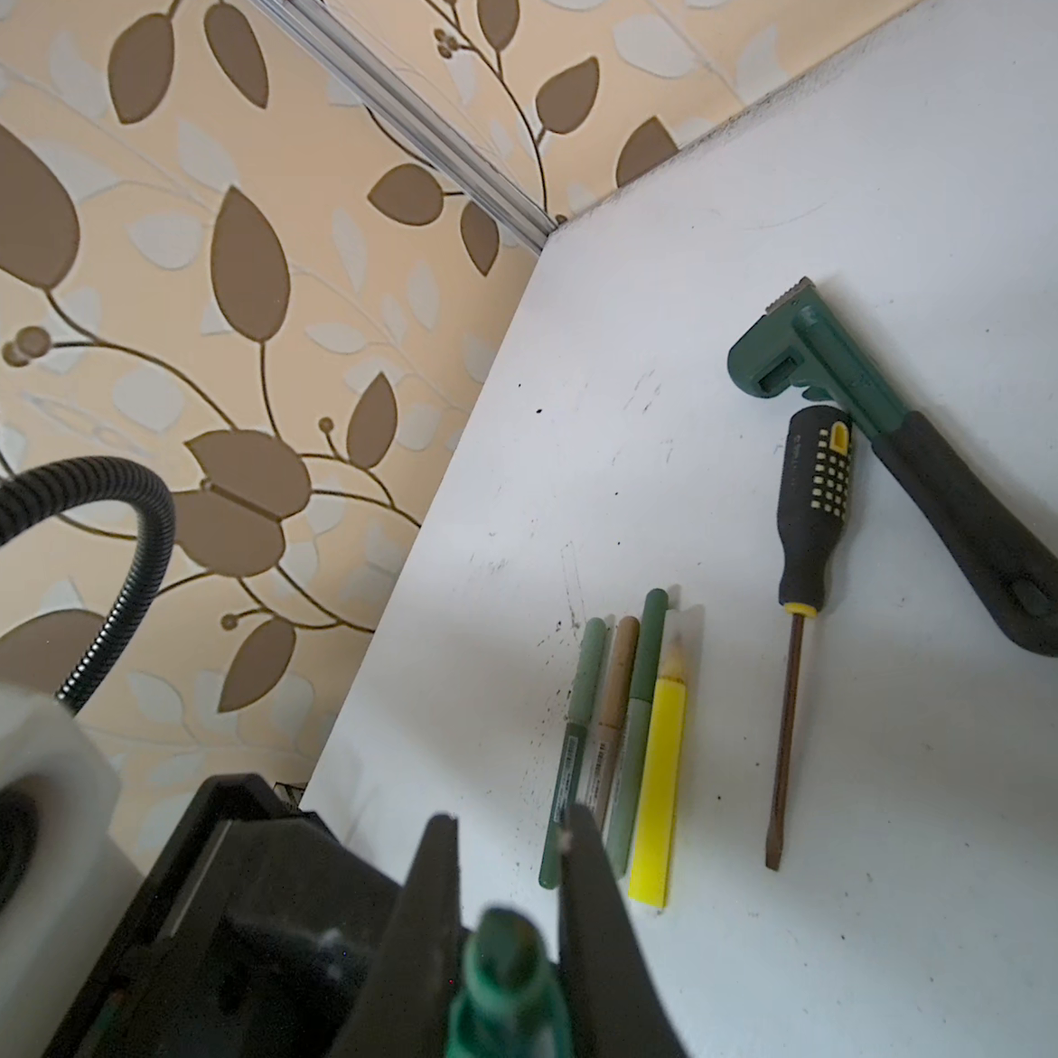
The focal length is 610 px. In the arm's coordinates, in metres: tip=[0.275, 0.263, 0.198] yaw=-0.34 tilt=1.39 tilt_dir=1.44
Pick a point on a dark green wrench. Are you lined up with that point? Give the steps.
Dark green wrench: at (901, 454)
Spot straight below the gripper: (987, 1007)
Error right in the picture ≈ 0.066 m (measured in the arm's xy plane; from this camera angle, the point appears left of the landing spot)
Error up in the picture ≈ 0.163 m
Picture right, in the arm's axes = (cos(yaw), sin(yaw)) = (cos(-0.34), sin(-0.34)) = (0.943, -0.333)
Picture up, in the arm's axes = (-sin(yaw), cos(yaw)) = (0.333, 0.943)
Move = error right × picture right + error up × picture up = 0.066 × (0.943, -0.333) + 0.163 × (0.333, 0.943) = (0.117, 0.132) m
Target = tip + move = (0.275, 0.263) + (0.117, 0.132) = (0.392, 0.395) m
Length of the move = √(0.117² + 0.132²) = 0.176 m
Lined up (within 0.02 m)? 0.176 ≥ 0.02, so no
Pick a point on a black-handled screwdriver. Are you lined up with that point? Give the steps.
Black-handled screwdriver: at (810, 527)
Spot straight below the gripper: (987, 1007)
Error right in the picture ≈ 0.022 m (measured in the arm's xy plane; from this camera angle, the point appears left of the landing spot)
Error up in the picture ≈ 0.153 m
Picture right, in the arm's axes = (cos(yaw), sin(yaw)) = (cos(-0.34), sin(-0.34)) = (0.943, -0.333)
Picture up, in the arm's axes = (-sin(yaw), cos(yaw)) = (0.333, 0.943)
Move = error right × picture right + error up × picture up = 0.022 × (0.943, -0.333) + 0.153 × (0.333, 0.943) = (0.072, 0.137) m
Target = tip + move = (0.275, 0.263) + (0.072, 0.137) = (0.347, 0.400) m
Length of the move = √(0.072² + 0.137²) = 0.155 m
Lined up (within 0.02 m)? 0.155 ≥ 0.02, so no
